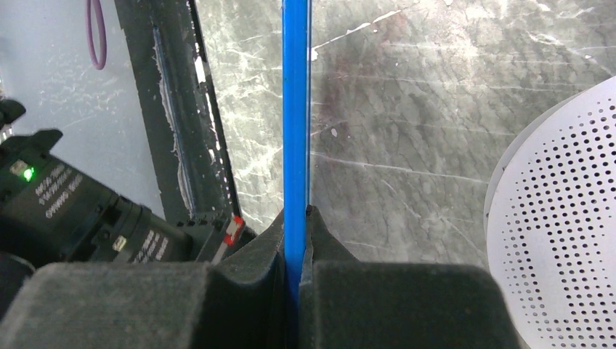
(1) Find the depth of the spot at pixel (452, 30). A rough figure will do.
Solution: 25cm.
(2) Find the depth of the grey perforated disc at pixel (559, 218). A rough figure will do.
Solution: 17cm.
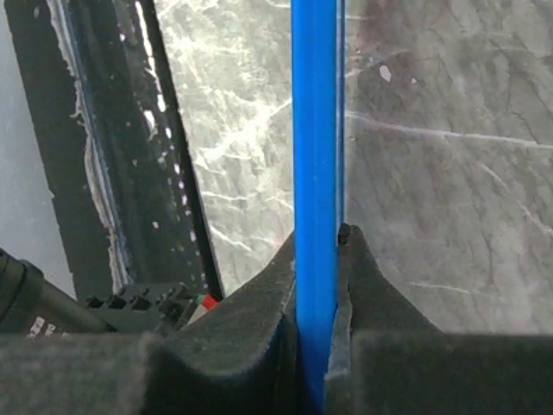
(3) Find the depth of the spot at pixel (180, 139). A rough figure will do.
Solution: 37cm.
(4) Find the depth of the spot at pixel (92, 69). A rough figure will do.
Solution: 40cm.
